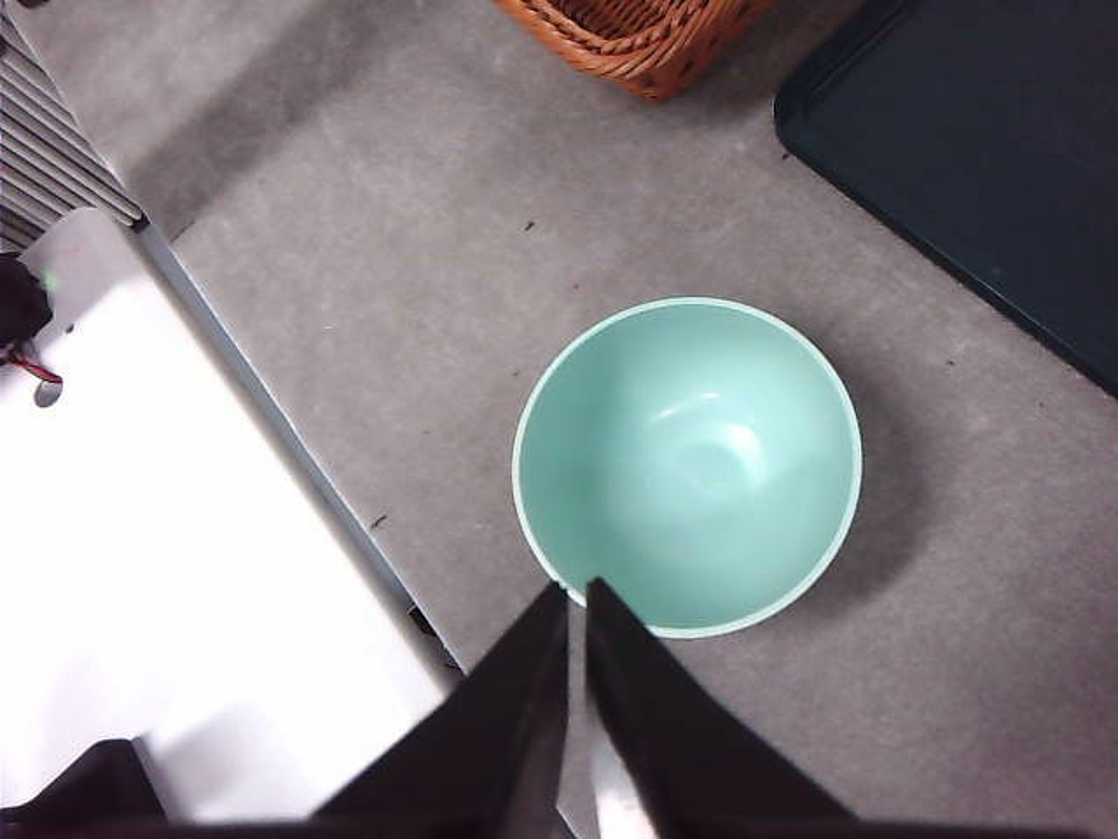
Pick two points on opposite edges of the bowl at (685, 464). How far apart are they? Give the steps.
Real size ≈ 12.4 cm
Opposite edges: (530, 399), (848, 530)
Apparent size = √((848 - 530)² + (530 - 399)²) = 344 px
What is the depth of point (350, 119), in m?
0.439
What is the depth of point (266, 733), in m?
0.339
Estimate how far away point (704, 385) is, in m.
0.323
